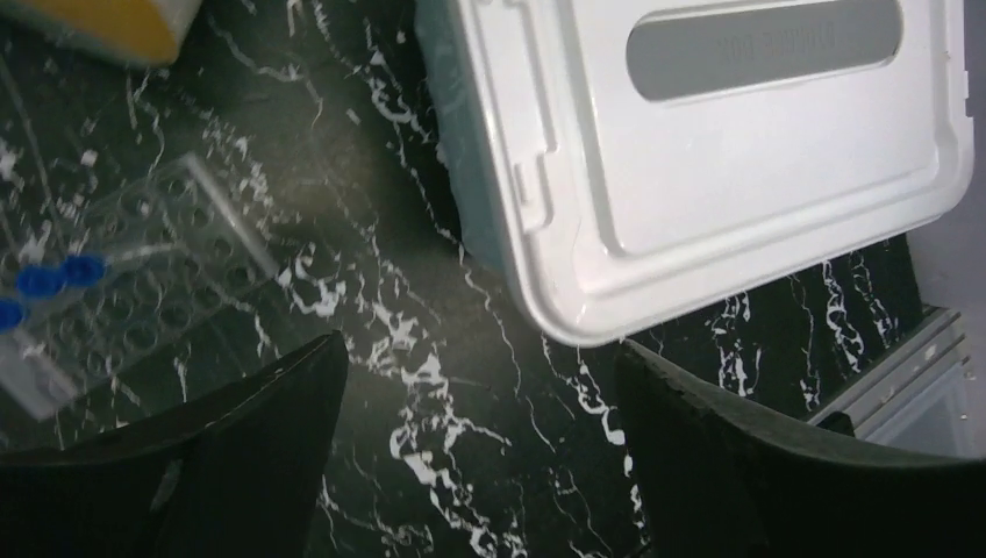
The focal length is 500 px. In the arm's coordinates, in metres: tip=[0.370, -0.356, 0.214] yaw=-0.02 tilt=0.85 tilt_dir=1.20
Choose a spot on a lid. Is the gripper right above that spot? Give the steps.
Lid: pixel (727, 138)
Going straight down, the gripper lands at: (374, 285)
Gap right in the image: about 0.128 m
Gap up in the image: about 0.074 m
Image right, in the arm's axes = (cos(yaw), sin(yaw)) = (cos(-0.02), sin(-0.02)) = (1.000, -0.020)
Image up, in the arm's axes = (-sin(yaw), cos(yaw)) = (0.020, 1.000)
Move = gap right * image right + gap up * image up = 0.128 * (1.000, -0.020) + 0.074 * (0.020, 1.000) = (0.129, 0.071) m
Goal = tip + move = (0.370, -0.356) + (0.129, 0.071) = (0.499, -0.285) m
Length of the move = sqrt(0.129^2 + 0.071^2) = 0.147 m
Lined up (within 0.02 m)? 0.147 >= 0.02, so no
